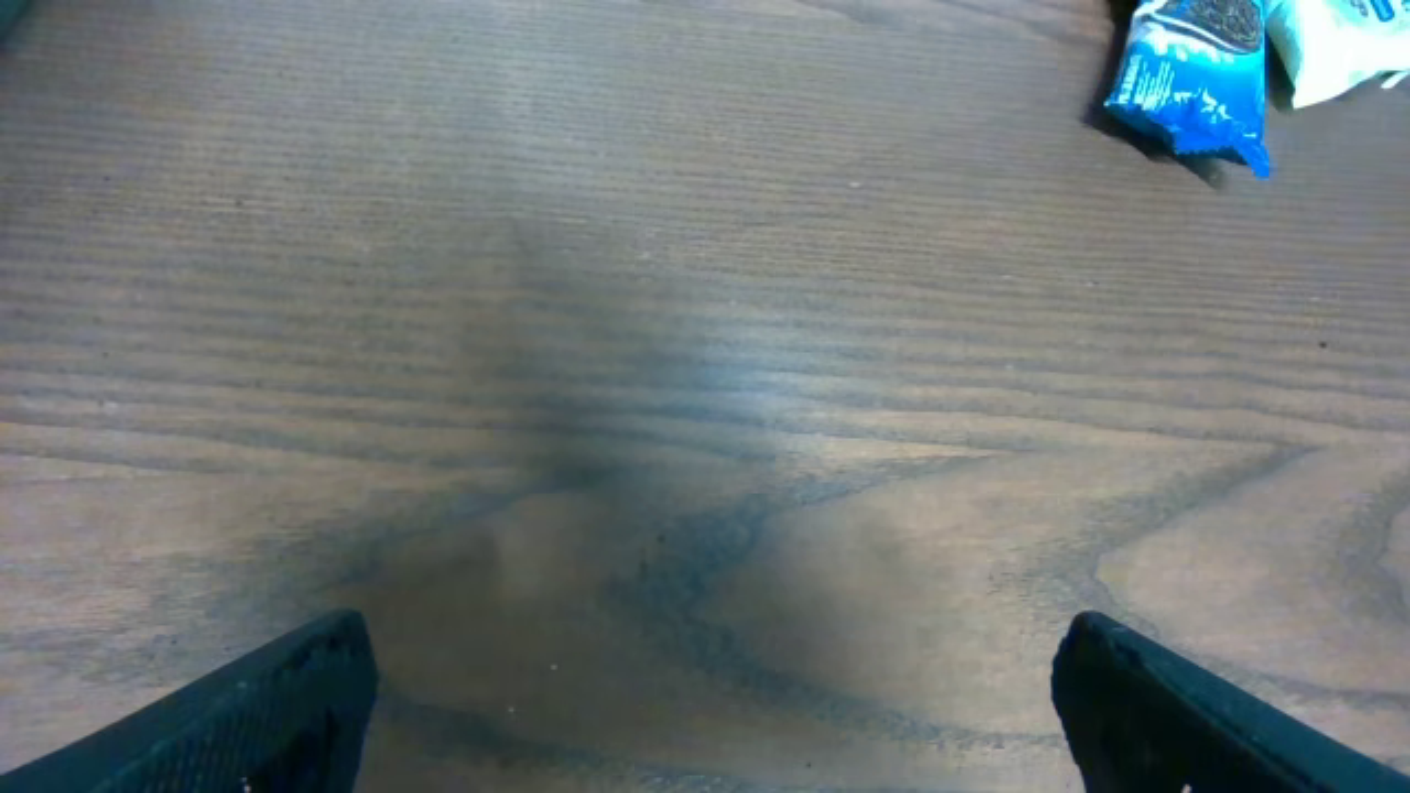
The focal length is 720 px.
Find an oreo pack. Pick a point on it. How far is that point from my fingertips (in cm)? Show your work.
Where the fingertips would meet: at (702, 651), depth ≈ 9.5 cm
Oreo pack: at (1192, 80), depth ≈ 26.6 cm
Ahead = object depth - fingertip depth = 26.6 - 9.5 = 17.1 cm
Right of the fingertips ≈ 18.2 cm
Down from the fingertips ≈ -15.3 cm
Total distance = sqrt(ahead^2 + right^2 + down^2) = sqrt(17.1^2 + 18.2^2 + (-15.3)^2) = 29.3 cm
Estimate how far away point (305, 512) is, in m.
0.170
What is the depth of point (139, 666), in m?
0.151
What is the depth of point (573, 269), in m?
0.210
